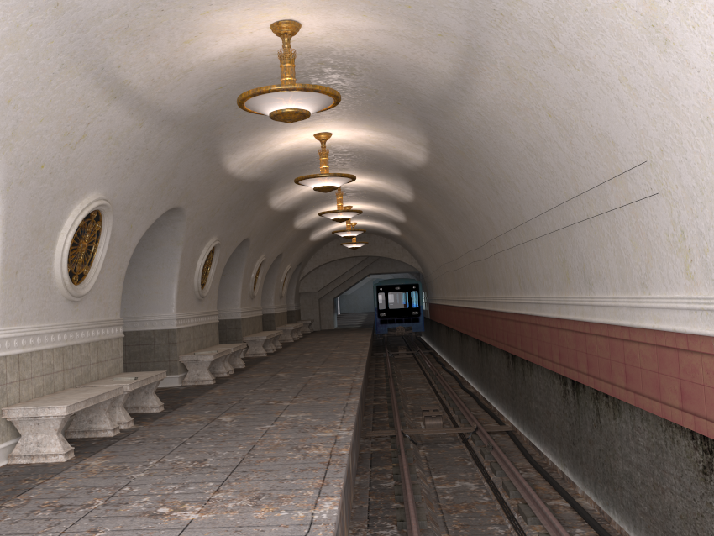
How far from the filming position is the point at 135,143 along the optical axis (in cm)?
831

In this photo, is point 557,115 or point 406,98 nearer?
point 557,115

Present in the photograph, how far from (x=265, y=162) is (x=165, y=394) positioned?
425 centimetres

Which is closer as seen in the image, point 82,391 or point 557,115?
point 557,115

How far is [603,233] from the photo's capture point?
6.74 metres

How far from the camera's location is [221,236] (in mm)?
14695

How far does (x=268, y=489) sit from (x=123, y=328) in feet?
26.4

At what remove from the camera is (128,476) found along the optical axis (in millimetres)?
5954

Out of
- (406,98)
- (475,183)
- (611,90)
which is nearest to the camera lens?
(611,90)

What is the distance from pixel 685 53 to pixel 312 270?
27738mm

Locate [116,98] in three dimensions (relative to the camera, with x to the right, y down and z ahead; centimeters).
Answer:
(-234, -165, 714)

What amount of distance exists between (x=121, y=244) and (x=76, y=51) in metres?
3.96

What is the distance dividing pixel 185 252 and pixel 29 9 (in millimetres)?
7747

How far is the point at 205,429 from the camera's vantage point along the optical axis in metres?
8.04

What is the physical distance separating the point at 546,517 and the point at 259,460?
2.93m

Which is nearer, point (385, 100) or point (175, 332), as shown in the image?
point (385, 100)

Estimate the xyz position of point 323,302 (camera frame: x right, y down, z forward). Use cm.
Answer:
(-150, 153, 3362)

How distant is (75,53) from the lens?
598 cm

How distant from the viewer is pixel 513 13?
5485 mm

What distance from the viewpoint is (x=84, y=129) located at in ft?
23.3

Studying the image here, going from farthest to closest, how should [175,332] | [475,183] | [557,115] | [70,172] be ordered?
[175,332] > [475,183] > [70,172] > [557,115]

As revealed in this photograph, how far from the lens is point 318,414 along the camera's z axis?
8729 millimetres

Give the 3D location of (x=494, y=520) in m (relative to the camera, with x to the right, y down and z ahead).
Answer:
(1.48, 2.73, 8.19)
